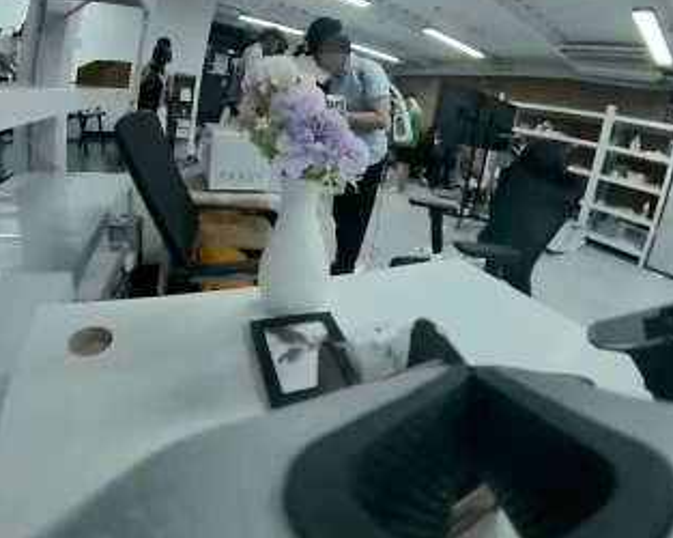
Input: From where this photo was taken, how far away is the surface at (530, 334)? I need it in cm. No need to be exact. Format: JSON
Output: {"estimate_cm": 48}
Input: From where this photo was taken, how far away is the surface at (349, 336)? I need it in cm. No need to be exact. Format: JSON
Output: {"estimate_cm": 47}
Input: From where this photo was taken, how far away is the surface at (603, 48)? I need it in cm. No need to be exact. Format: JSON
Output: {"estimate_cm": 252}
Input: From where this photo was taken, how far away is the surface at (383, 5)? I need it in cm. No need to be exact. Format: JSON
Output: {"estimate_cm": 377}
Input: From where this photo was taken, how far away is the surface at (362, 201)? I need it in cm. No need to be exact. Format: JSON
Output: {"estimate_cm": 172}
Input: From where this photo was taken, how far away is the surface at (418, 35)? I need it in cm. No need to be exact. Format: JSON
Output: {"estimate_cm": 420}
